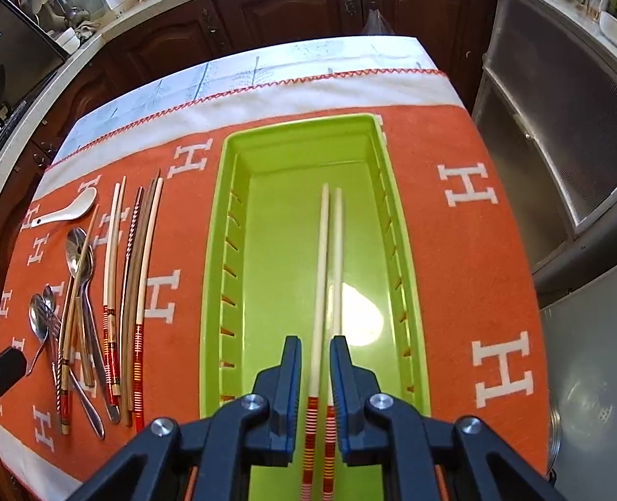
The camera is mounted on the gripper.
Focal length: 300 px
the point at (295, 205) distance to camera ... 9 inches
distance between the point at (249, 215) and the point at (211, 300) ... 4 inches
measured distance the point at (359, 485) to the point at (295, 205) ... 8 inches
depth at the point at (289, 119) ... 11 inches
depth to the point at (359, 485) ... 5 inches
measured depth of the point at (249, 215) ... 9 inches
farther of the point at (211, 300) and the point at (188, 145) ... The point at (188, 145)
